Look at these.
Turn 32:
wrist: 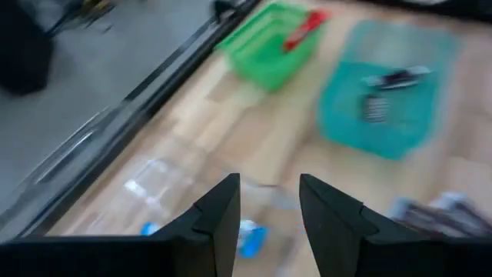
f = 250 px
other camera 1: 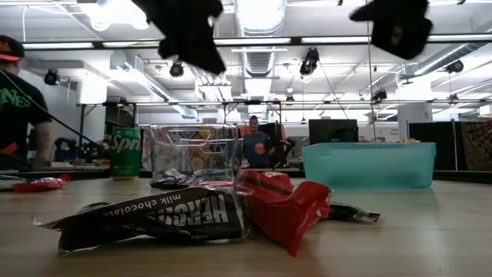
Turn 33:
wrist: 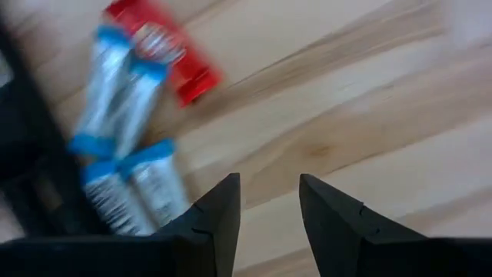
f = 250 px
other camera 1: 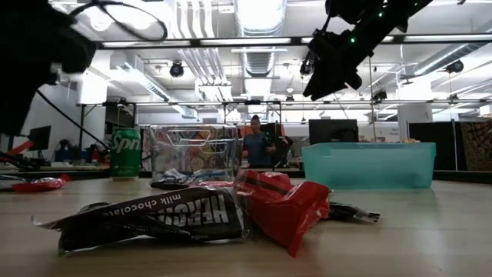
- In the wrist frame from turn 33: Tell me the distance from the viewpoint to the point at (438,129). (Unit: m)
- Approximately 0.157 m.
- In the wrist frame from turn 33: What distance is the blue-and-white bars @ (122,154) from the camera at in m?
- About 0.186 m from the camera.
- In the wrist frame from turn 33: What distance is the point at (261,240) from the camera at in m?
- Depth: 0.193 m.
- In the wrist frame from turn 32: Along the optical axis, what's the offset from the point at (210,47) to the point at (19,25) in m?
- 1.341 m, approximately.
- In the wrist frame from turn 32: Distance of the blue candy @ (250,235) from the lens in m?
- 0.262 m or so.
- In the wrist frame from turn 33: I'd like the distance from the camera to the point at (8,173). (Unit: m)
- I'd say 0.186 m.
